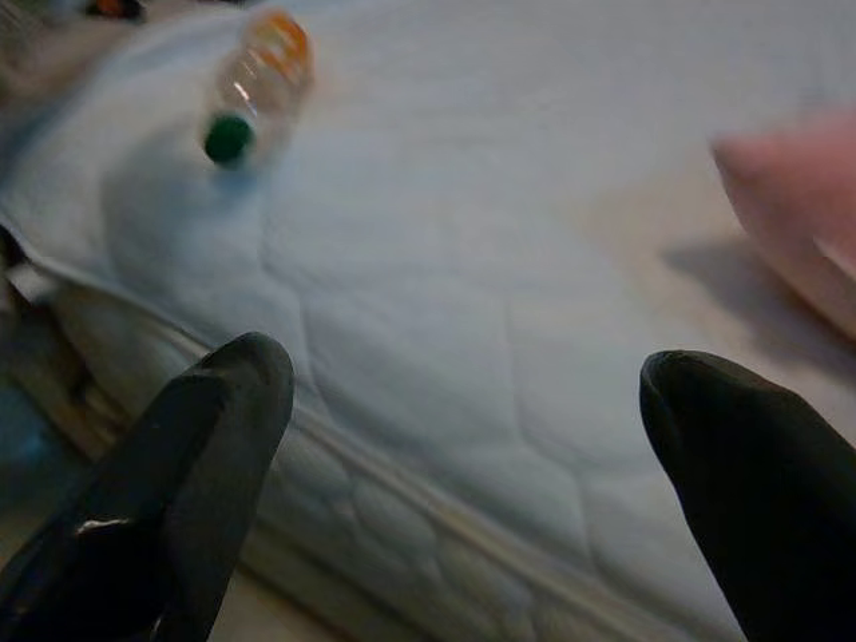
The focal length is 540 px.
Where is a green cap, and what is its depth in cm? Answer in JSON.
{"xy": [229, 135], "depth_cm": 36.5}
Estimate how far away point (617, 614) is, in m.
0.309
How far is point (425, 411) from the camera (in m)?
0.321
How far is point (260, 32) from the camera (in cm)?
42.2
